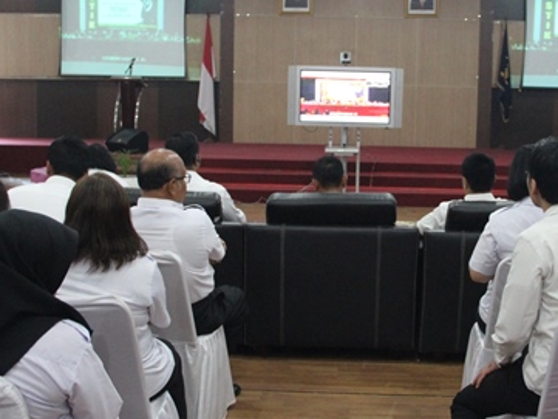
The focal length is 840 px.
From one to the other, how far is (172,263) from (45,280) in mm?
1052

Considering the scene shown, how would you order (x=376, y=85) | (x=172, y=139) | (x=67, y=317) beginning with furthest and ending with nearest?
(x=376, y=85) → (x=172, y=139) → (x=67, y=317)

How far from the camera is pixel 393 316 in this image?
4.20m

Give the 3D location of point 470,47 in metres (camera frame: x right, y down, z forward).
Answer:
(2.75, -2.33, 11.81)

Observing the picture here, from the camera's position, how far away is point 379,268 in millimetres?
4134

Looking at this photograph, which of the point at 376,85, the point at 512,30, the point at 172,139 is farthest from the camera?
the point at 512,30

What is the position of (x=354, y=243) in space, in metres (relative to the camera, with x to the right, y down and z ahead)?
(0.37, 0.17, 4.11)

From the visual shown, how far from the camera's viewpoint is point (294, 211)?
13.6 feet

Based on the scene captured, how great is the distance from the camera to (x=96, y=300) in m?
2.23

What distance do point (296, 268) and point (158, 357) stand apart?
4.95 ft

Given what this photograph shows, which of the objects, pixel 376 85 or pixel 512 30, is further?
pixel 512 30

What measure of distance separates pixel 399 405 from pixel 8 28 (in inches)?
416

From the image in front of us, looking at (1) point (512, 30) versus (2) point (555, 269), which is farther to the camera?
(1) point (512, 30)

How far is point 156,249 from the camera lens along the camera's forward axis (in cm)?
329

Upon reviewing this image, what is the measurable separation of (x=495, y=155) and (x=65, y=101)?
629 cm

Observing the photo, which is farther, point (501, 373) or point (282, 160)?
point (282, 160)

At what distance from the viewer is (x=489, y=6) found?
38.4ft

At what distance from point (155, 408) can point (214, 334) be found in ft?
2.39

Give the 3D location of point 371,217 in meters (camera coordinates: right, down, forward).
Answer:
(0.46, 0.04, 4.10)

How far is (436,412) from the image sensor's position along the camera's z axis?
11.9ft

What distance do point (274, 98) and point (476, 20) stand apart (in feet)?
10.2

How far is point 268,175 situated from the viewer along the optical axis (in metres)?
10.1

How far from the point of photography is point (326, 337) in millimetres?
4249
